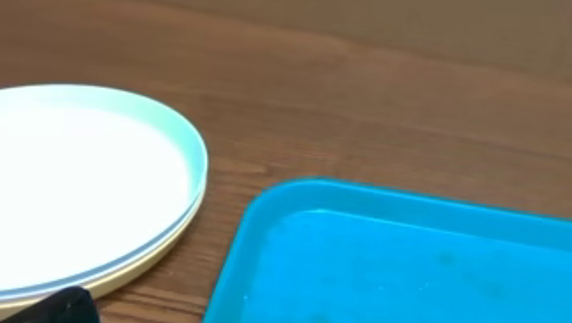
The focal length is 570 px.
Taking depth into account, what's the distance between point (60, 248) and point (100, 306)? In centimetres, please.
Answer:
~4.4 centimeters.
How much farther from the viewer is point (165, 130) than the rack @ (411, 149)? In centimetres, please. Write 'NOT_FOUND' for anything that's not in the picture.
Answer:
NOT_FOUND
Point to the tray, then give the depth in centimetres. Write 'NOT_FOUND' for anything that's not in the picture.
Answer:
(516, 309), 31.2 centimeters
